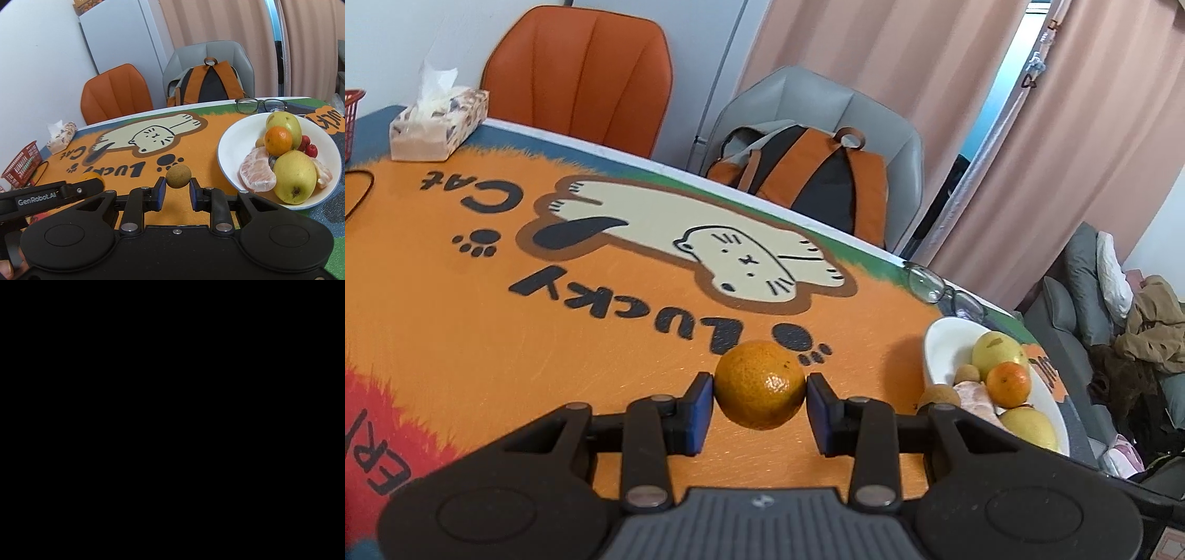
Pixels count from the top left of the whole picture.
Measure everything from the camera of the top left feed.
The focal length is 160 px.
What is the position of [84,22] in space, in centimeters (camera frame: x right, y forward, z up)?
(-67.6, 77.8, 88.1)

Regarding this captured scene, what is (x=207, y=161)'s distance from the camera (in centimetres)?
27.8

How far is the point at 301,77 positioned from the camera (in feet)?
3.770

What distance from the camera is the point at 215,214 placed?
0.067 meters

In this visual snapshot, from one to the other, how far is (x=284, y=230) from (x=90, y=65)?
1.322m

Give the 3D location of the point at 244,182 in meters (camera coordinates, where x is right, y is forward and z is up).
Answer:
(0.085, 0.186, -0.051)

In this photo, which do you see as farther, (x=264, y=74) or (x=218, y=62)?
(x=264, y=74)

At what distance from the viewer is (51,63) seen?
0.655m

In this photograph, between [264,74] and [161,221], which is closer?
[161,221]

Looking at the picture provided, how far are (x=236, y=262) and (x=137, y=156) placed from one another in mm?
322

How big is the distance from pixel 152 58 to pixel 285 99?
0.857 meters

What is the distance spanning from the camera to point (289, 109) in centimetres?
33.5

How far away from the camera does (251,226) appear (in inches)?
2.11

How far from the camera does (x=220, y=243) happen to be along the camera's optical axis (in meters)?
0.047

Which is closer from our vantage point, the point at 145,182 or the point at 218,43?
the point at 145,182

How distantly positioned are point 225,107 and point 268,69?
1.237 metres

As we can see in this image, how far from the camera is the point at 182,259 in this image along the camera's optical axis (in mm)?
41

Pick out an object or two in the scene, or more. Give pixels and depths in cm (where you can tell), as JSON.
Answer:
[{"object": "red basket", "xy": [22, 163]}, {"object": "small round brown longan", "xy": [179, 176], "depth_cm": 12.7}, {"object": "white bowl", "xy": [228, 137], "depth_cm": 25.8}, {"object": "mandarin", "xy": [92, 176]}]
